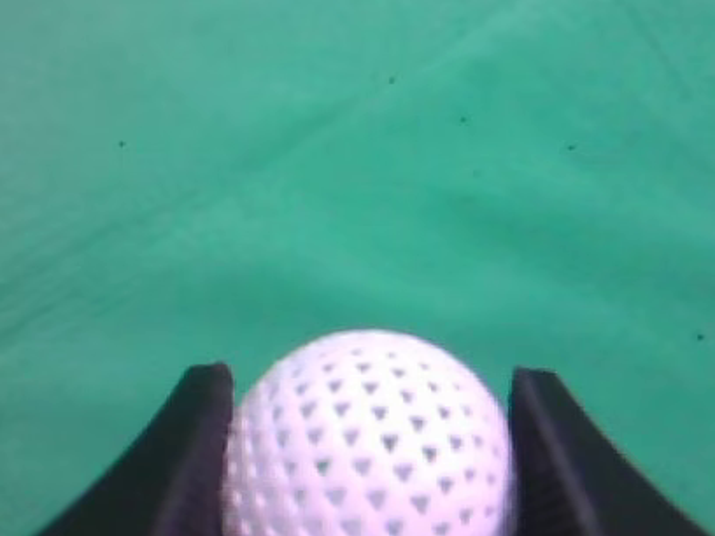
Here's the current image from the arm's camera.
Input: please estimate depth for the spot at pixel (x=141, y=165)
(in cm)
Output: 22.1cm
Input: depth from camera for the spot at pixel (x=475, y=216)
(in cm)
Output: 23.2cm
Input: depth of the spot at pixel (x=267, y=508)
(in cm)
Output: 9.9cm
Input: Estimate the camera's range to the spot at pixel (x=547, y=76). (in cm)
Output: 22.9cm
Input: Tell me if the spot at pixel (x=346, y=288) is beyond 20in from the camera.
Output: no
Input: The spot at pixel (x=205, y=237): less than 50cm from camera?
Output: yes
